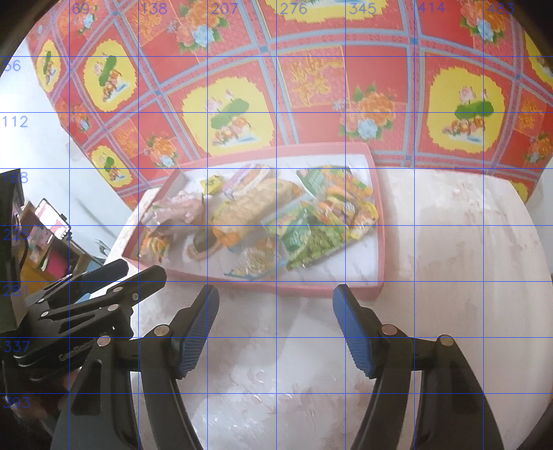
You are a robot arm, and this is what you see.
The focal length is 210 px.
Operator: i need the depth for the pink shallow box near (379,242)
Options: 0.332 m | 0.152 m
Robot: 0.152 m
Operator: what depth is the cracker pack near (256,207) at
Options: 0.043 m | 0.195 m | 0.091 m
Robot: 0.195 m
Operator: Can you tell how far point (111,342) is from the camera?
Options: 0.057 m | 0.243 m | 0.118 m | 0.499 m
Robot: 0.057 m
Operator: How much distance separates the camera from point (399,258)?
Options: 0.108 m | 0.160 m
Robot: 0.160 m
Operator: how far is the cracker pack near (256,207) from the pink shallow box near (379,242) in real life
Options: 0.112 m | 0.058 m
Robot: 0.112 m
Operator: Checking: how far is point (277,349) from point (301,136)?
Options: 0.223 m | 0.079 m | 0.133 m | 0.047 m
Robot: 0.223 m
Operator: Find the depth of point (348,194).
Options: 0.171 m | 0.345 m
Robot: 0.171 m
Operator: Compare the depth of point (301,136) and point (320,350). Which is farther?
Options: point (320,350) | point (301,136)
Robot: point (301,136)
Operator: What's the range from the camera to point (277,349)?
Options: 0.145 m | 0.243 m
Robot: 0.145 m
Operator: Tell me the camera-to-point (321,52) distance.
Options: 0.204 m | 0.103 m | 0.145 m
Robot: 0.145 m
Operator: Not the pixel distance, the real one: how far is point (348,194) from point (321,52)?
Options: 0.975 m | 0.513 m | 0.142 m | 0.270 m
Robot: 0.142 m
